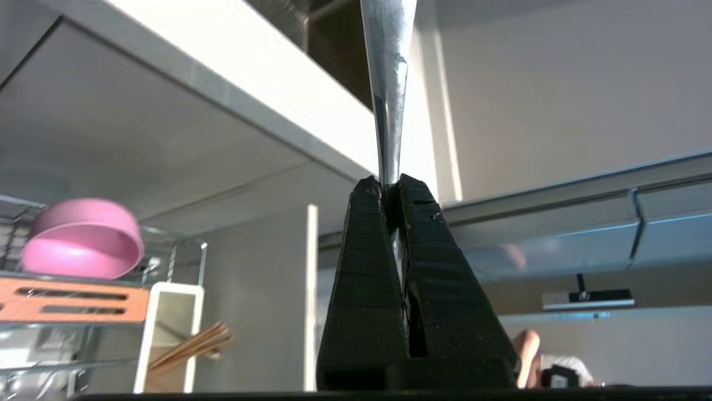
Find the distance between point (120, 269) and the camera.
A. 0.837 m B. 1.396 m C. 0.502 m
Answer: C
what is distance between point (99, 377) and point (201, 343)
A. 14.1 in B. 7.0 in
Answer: B
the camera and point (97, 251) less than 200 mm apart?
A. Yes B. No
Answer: B
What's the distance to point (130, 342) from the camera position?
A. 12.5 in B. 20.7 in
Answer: B
